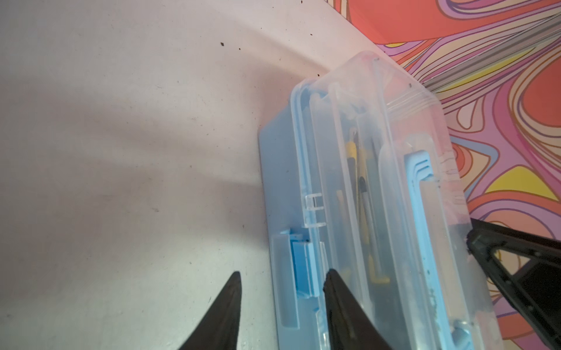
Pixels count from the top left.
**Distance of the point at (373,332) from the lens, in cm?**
6.0

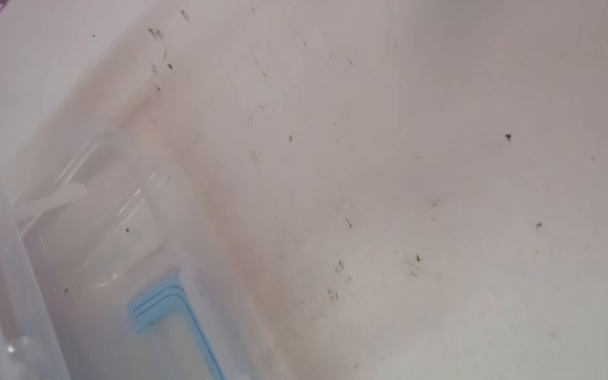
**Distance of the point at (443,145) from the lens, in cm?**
21.8

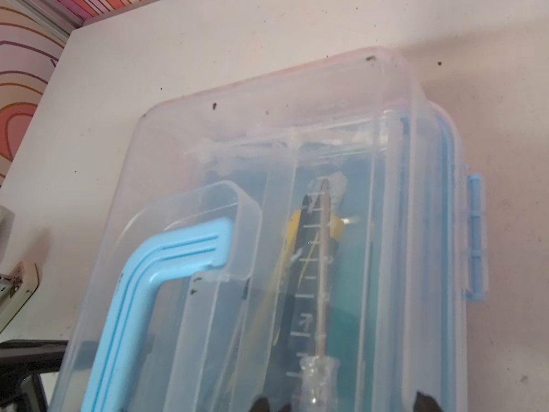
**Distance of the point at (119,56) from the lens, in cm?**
54.1

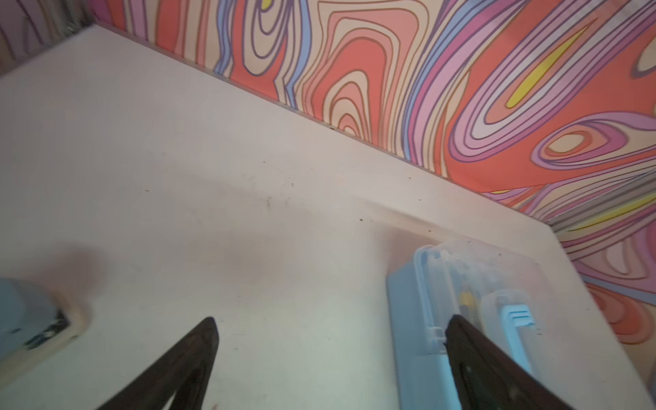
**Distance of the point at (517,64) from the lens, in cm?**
41.0

